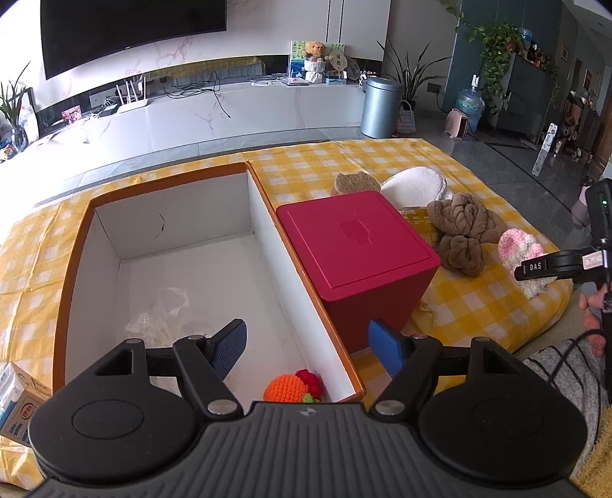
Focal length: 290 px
depth offset pixel (409, 21) relative to pixel (201, 213) (m): 1.18
pixel (270, 26) z distance from camera (m): 1.35
lens-to-pixel (519, 151) distance (m): 2.10
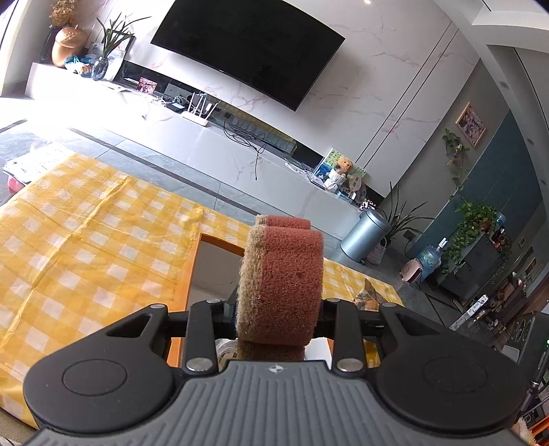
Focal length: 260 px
depth offset pixel (374, 259) relative to pixel (98, 200) (m): 1.62
pixel (352, 224) z distance from camera (m): 2.02
lens-to-pixel (316, 122) distance (m): 1.77
